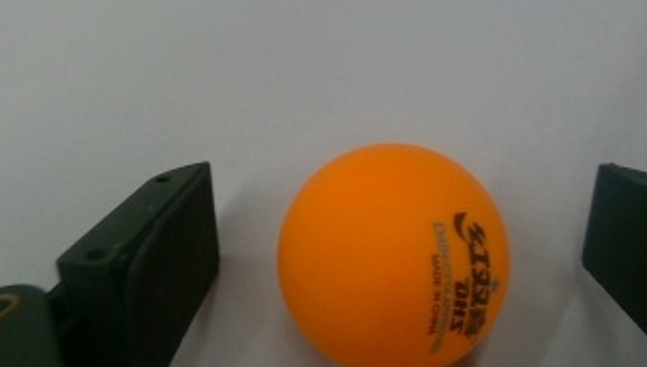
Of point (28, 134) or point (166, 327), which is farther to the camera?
point (28, 134)

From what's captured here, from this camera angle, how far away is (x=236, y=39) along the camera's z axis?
0.132 meters

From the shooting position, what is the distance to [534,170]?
0.113 meters

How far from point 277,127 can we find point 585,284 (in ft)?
0.267

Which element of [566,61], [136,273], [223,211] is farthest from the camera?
[566,61]

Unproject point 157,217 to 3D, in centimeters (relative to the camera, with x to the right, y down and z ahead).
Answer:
(-2.5, 0.5, 7.1)

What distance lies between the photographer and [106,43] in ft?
0.431

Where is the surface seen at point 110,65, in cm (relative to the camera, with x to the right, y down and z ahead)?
(-5.7, -3.2, 12.8)

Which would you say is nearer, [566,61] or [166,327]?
[166,327]

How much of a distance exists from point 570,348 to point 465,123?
5.8 cm

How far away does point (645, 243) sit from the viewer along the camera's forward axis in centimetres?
7.3

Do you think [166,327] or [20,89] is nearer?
[166,327]

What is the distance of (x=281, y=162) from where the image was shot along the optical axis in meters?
0.114

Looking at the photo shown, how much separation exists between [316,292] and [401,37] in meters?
0.088

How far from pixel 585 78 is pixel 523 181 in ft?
0.134

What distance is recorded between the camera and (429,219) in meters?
0.064

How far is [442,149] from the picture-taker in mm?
116

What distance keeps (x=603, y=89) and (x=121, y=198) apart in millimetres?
129

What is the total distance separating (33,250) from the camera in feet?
0.342

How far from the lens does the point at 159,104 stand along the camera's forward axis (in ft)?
0.400

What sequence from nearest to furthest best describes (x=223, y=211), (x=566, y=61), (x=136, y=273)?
(x=136, y=273)
(x=223, y=211)
(x=566, y=61)

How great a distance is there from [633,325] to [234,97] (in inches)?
4.25

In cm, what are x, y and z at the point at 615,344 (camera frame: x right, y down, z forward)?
(6.2, 3.4, 9.4)
